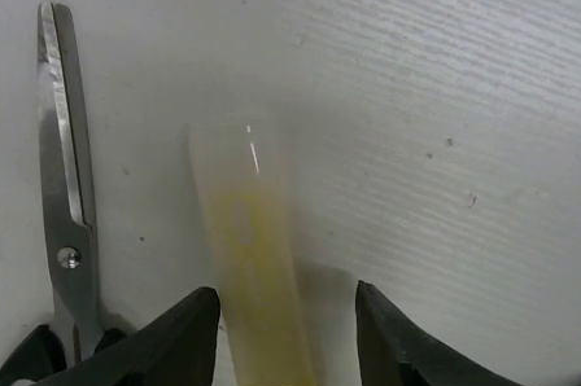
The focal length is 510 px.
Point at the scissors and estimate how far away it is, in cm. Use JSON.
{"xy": [66, 202], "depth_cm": 15.1}
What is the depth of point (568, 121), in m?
0.145
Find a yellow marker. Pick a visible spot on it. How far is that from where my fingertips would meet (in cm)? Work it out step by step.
Where the fingertips would meet: at (286, 296), depth ≈ 14.9 cm
Yellow marker: at (257, 358), depth ≈ 15.0 cm
Forward = object depth − fingertip depth = 15.0 − 14.9 = 0.1 cm
Right of the fingertips ≈ -0.9 cm
Down from the fingertips ≈ 1.8 cm
Straight-line distance = √(forward² + right² + down²) = √(0.1² + (-0.9)² + 1.8²) = 2.0 cm
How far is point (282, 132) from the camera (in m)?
0.147
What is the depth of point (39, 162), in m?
0.151
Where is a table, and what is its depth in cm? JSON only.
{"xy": [510, 110], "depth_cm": 14.5}
